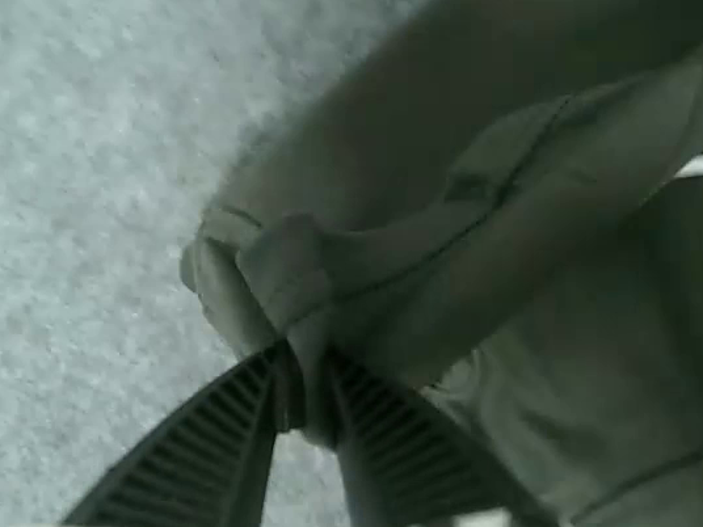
Operator: Tell me the depth offset from the spot at (x=164, y=484) to the spot at (x=142, y=57). Roughly is fine.
Robot: 9 cm more distance.
Operator: The spot at (x=197, y=357): how much farther than the spot at (x=567, y=46)? Roughly is fine.
Robot: Roughly 5 cm.
Operator: What's the z-distance of the spot at (x=163, y=222) from the camera? Roughly is fine.
Robot: About 19 cm.
Operator: Looking at this photo, what's the depth of the spot at (x=167, y=380)? Roughly is fine.
Robot: The camera is 21 cm from the spot at (x=167, y=380).
Operator: Please tell me the depth of the spot at (x=47, y=450) as seen from the camera. Roughly is fine.
Robot: 22 cm from the camera.
